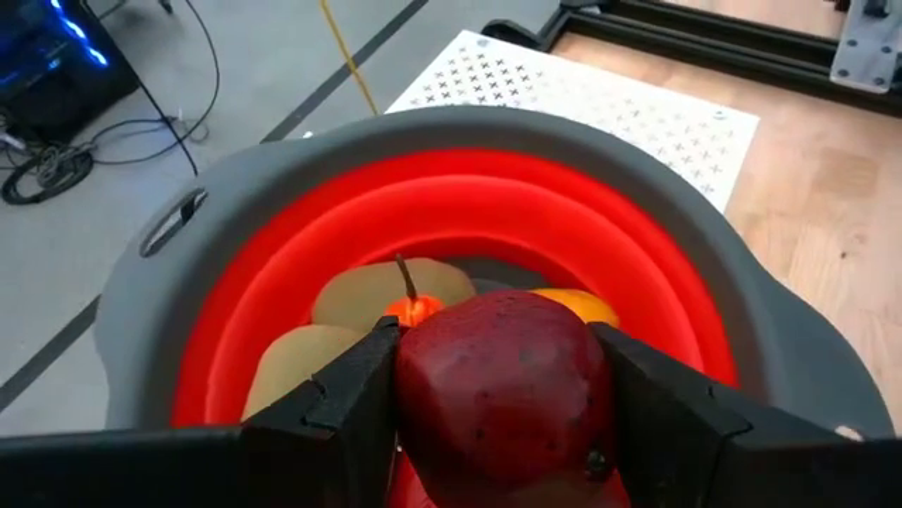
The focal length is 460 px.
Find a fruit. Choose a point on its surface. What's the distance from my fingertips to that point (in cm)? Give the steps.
Where the fingertips would meet: pixel (496, 338), depth: about 11.0 cm
Fruit: pixel (502, 376), depth: about 7.8 cm
Ahead = object depth - fingertip depth = 7.8 - 11.0 = -3.2 cm
Right of the fingertips: about -0.2 cm
Down from the fingertips: about 0.1 cm
Straight-line distance = sqrt(ahead^2 + right^2 + down^2) = sqrt((-3.2)^2 + (-0.2)^2 + 0.1^2) = 3.2 cm
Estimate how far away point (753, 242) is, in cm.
39.0
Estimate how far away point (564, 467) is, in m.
0.076
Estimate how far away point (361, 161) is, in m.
0.194
